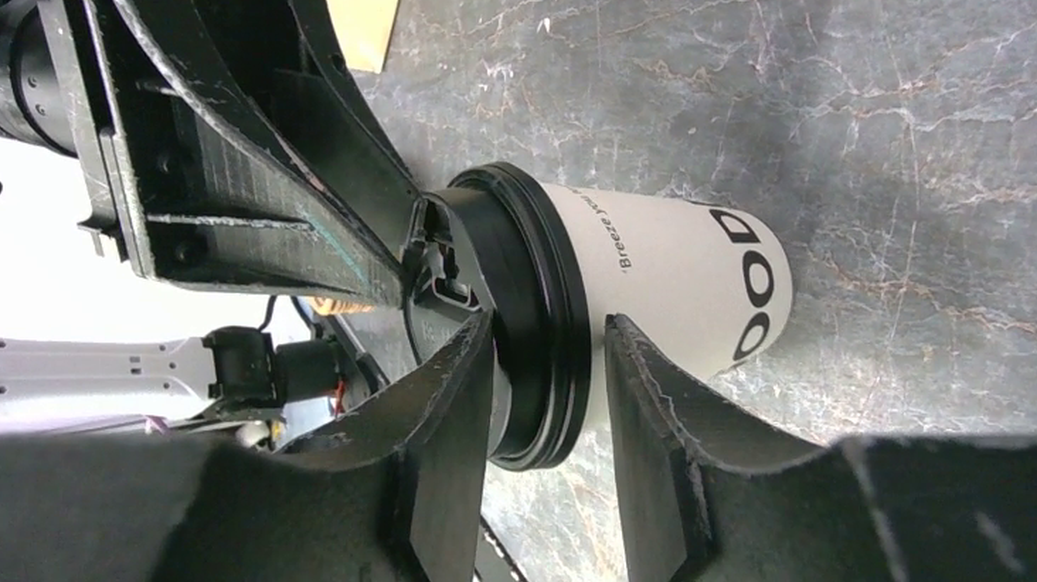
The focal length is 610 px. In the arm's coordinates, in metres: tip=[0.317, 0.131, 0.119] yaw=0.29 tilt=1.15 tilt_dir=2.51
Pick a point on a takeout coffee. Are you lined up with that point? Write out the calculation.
Takeout coffee: pixel (667, 288)
Going straight down, the gripper lands at: (554, 326)
Gap right in the image ≈ 0.000 m
Gap up in the image ≈ 0.006 m
Image right, in the arm's axes = (cos(yaw), sin(yaw)) = (cos(0.29), sin(0.29)) = (0.958, 0.286)
Image up, in the arm's axes = (-sin(yaw), cos(yaw)) = (-0.286, 0.958)
Move = gap right × image right + gap up × image up = 0.000 × (0.958, 0.286) + 0.006 × (-0.286, 0.958) = (-0.002, 0.006) m
Goal = tip + move = (0.317, 0.131) + (-0.002, 0.006) = (0.315, 0.137) m
Length of the move = √((-0.002)² + 0.006²) = 0.006 m
Lined up (within 0.02 m)? 0.006 < 0.02, so yes
